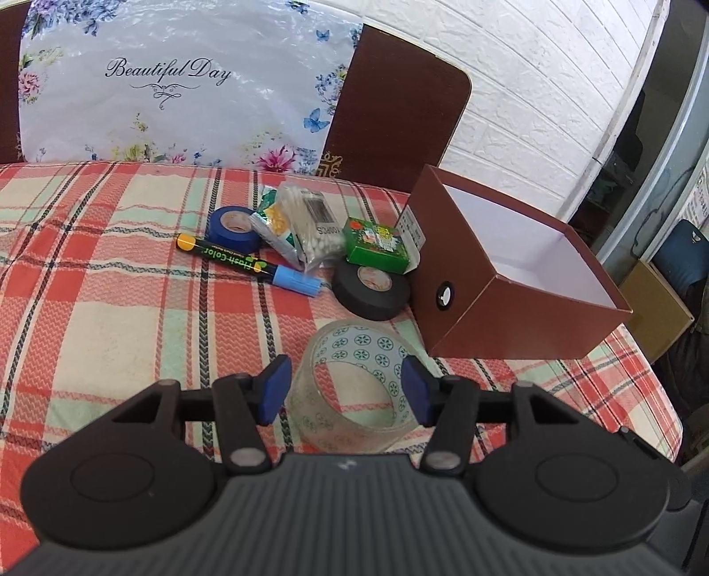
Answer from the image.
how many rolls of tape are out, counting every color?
There are three rolls of tape.
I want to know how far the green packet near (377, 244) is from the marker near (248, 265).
About 124 millimeters, straight-line.
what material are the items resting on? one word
Cloth
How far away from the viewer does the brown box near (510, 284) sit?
I'd say 218 millimeters.
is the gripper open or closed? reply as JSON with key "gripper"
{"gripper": "open"}
